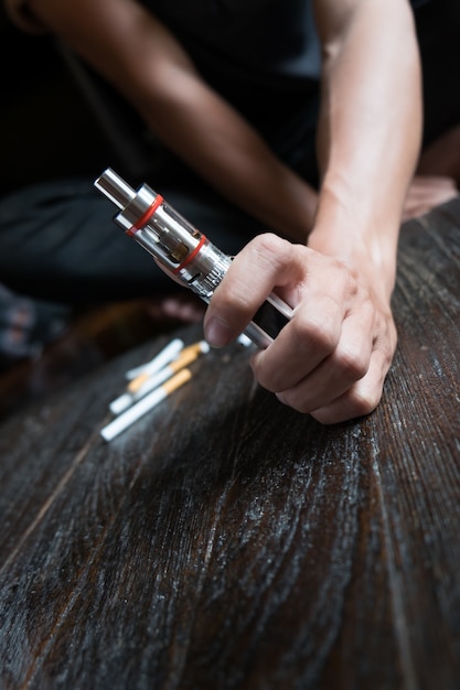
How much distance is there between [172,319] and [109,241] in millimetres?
171

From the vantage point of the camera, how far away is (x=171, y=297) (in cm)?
112

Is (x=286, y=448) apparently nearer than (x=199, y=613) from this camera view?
No

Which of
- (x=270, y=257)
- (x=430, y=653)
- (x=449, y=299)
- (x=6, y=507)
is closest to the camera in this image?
(x=430, y=653)

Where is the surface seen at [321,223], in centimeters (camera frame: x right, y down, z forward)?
(8, -11, 55)

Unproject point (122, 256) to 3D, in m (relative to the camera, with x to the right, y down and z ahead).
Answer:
(-0.18, -0.15, 1.05)

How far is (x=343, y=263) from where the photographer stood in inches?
18.7

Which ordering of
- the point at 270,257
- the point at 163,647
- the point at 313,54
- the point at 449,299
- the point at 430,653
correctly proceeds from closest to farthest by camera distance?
the point at 430,653, the point at 163,647, the point at 270,257, the point at 449,299, the point at 313,54

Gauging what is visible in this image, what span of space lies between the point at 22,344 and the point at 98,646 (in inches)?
61.1

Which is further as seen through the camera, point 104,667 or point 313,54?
point 313,54

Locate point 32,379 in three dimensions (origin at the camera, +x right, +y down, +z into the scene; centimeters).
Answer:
(-42, 7, 130)

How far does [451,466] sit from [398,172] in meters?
0.41

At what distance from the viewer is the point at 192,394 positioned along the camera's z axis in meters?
0.65

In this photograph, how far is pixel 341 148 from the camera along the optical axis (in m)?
0.65

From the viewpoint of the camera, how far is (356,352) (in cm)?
39

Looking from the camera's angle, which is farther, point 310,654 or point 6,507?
point 6,507

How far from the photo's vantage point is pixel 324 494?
36 centimetres

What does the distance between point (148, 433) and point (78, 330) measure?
1131 millimetres

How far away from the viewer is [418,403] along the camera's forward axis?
15.7 inches

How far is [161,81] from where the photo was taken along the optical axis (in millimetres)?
851

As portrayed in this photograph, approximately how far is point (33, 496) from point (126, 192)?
381mm

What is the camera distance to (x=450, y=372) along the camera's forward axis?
1.34ft

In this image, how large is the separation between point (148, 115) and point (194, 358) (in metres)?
0.41
